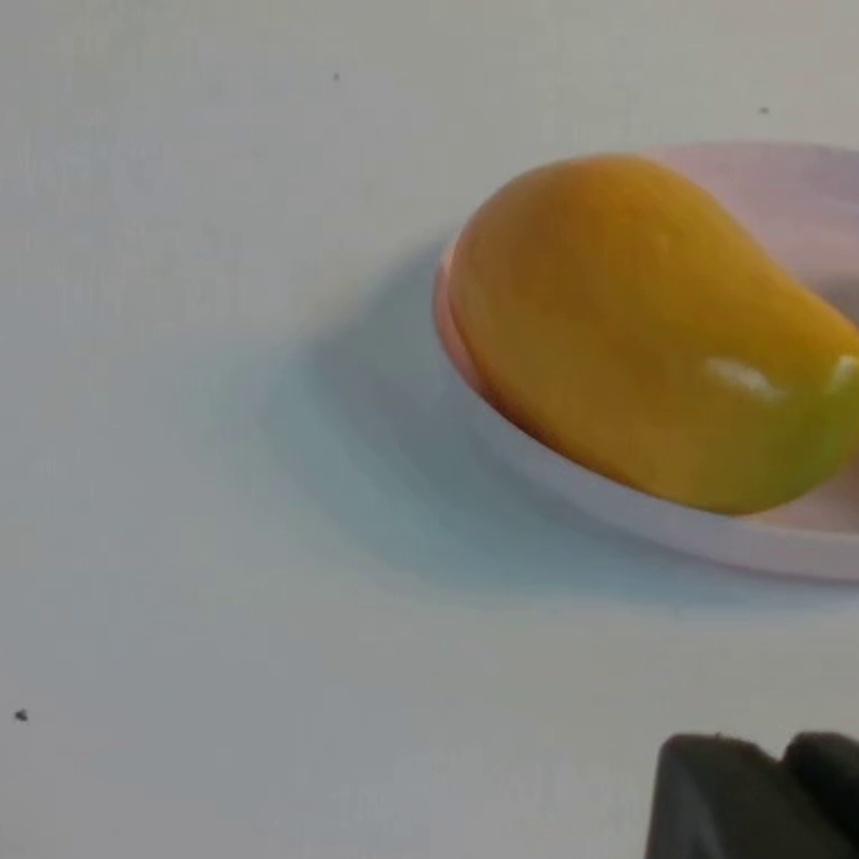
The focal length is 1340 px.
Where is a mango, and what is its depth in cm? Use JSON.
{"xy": [630, 323], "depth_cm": 28.6}
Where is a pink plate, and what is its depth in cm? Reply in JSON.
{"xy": [853, 221], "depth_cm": 40.3}
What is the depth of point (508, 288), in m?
0.310
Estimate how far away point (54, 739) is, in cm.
28.1
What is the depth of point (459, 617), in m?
0.298
